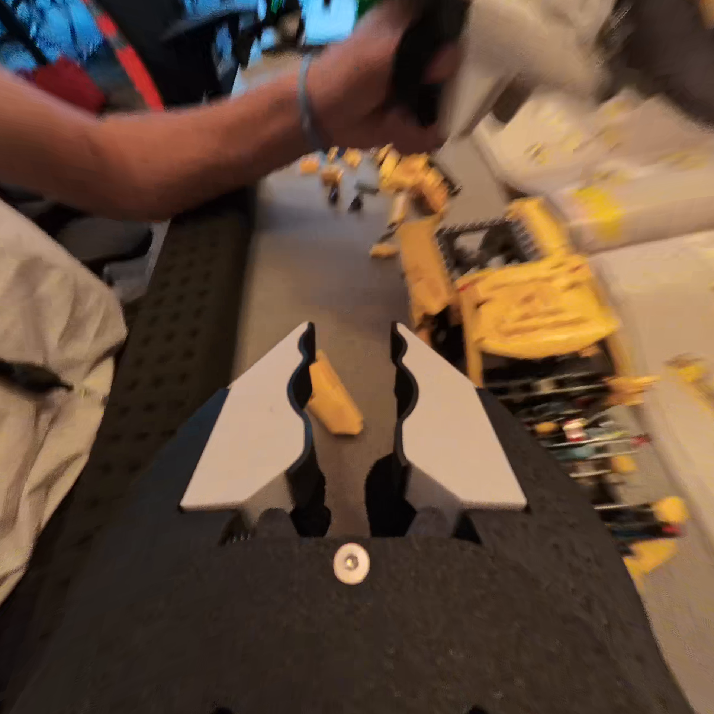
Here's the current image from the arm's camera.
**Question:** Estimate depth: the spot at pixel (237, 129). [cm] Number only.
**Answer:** 25.8

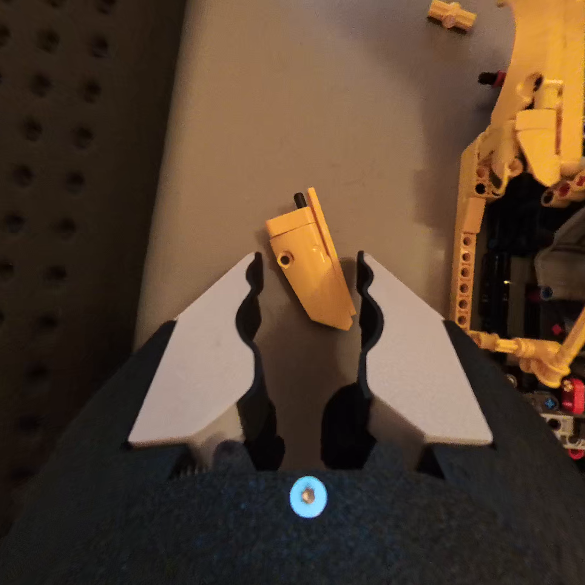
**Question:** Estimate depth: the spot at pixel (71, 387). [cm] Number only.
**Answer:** 14.2

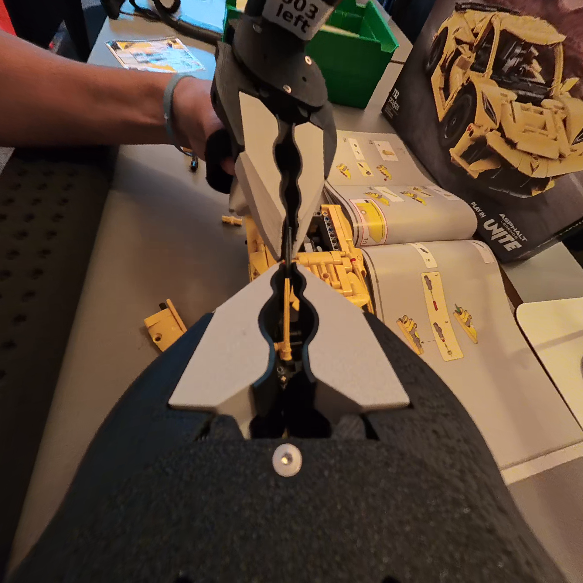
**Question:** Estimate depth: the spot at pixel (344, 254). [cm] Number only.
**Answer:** 22.8

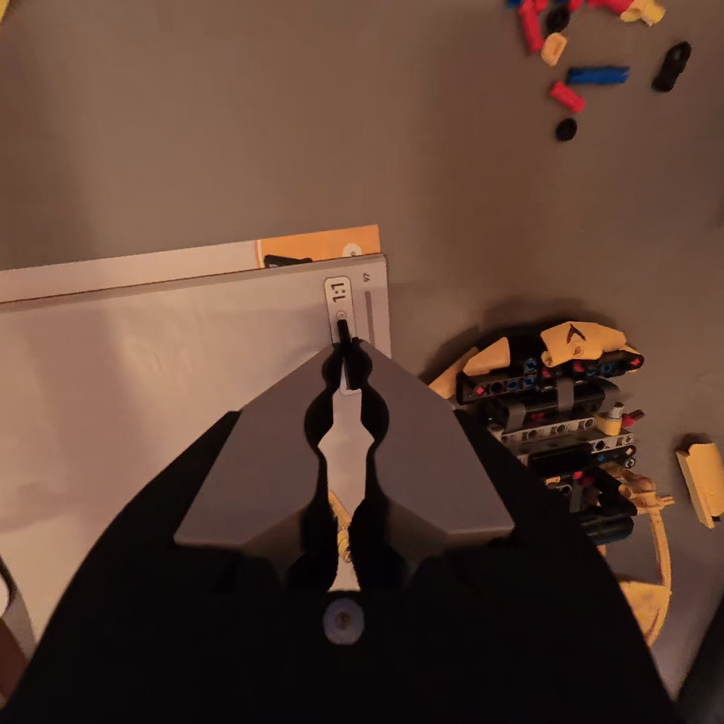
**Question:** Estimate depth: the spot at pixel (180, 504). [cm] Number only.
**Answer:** 6.8

